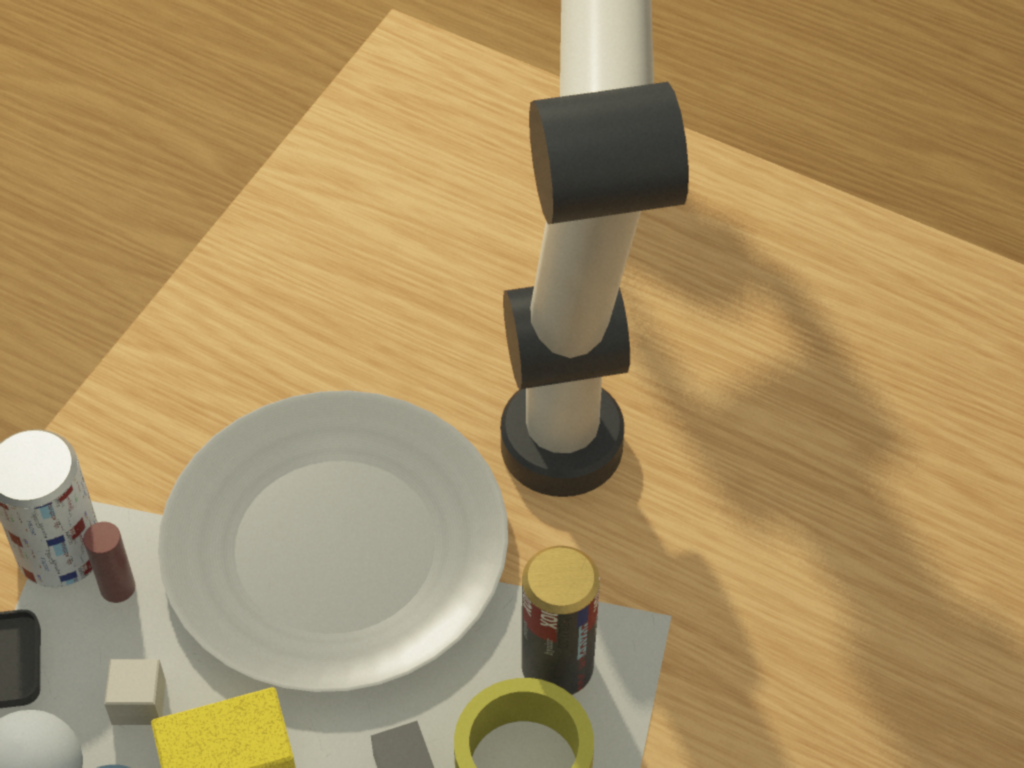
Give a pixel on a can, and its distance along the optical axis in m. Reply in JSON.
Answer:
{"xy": [45, 507], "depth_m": 1.452}

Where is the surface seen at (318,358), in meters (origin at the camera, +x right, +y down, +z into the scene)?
(-0.157, -0.021, 1.667)

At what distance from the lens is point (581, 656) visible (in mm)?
1446

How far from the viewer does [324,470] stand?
160.0cm

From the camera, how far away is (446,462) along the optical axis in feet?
5.22

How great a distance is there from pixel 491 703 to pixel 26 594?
1.212 feet

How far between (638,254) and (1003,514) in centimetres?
37.3

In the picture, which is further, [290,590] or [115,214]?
[115,214]

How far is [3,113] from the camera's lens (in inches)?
106.42

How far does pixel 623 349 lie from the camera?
146.5 cm

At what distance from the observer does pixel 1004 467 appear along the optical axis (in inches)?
63.27

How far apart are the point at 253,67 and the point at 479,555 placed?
4.481ft

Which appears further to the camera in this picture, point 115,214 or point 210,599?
point 115,214

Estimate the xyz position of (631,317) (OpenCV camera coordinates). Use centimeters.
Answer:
(9.8, -5.5, 169.1)

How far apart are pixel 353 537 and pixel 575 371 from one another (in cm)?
22.8

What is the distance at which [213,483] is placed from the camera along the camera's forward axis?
158.1 cm

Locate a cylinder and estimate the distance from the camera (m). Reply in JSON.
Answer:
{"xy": [109, 561], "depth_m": 1.488}

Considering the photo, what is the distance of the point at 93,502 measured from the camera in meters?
1.59
